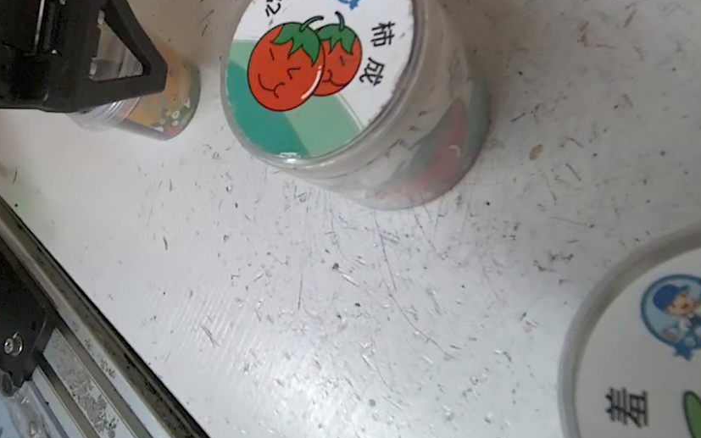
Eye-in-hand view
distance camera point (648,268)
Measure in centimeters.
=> about 15.9 centimeters
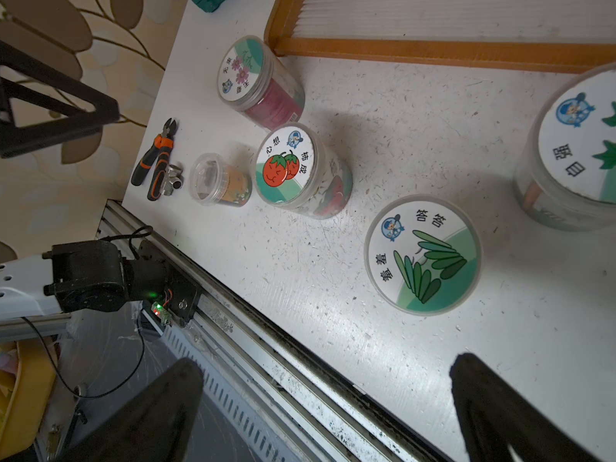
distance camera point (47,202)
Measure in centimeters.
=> about 57.4 centimeters
